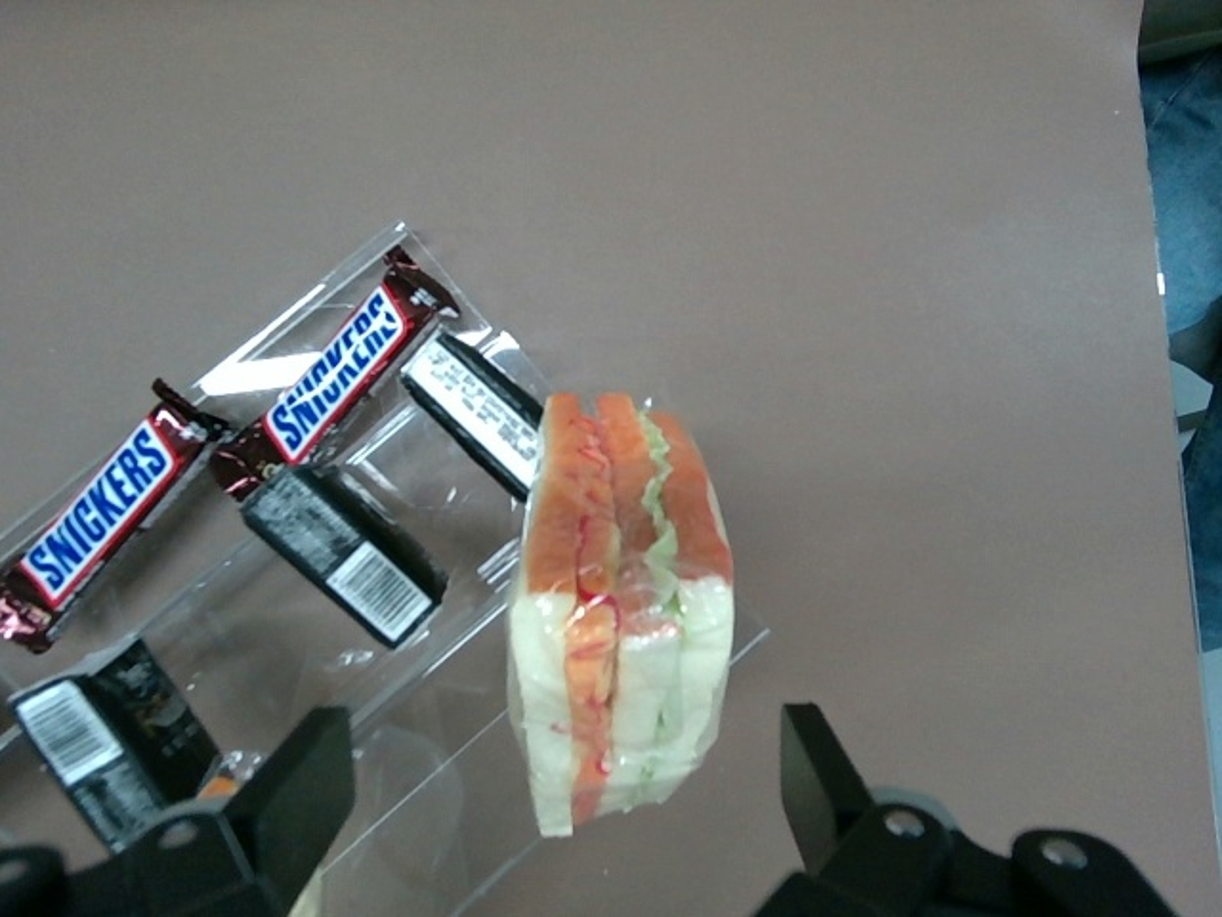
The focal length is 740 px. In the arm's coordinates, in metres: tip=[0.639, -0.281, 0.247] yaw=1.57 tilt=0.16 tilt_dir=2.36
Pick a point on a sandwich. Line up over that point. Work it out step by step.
Sandwich: pixel (621, 612)
Where the gripper would land: (569, 685)
Offset right in the picture ≈ 0.011 m
Offset up in the picture ≈ 0.019 m
Picture right, in the arm's axes = (cos(yaw), sin(yaw)) = (cos(1.57), sin(1.57)) = (0.001, 1.000)
Picture up, in the arm's axes = (-sin(yaw), cos(yaw)) = (-1.000, 0.001)
Move = offset right × picture right + offset up × picture up = 0.011 × (0.001, 1.000) + 0.019 × (-1.000, 0.001) = (-0.019, 0.011) m
New position = tip + move = (0.639, -0.281) + (-0.019, 0.011) = (0.620, -0.270) m
Distance to move = √((-0.019)² + 0.011²) = 0.022 m
Lined up to begin with (within 0.02 m)? 0.022 ≥ 0.02, so no
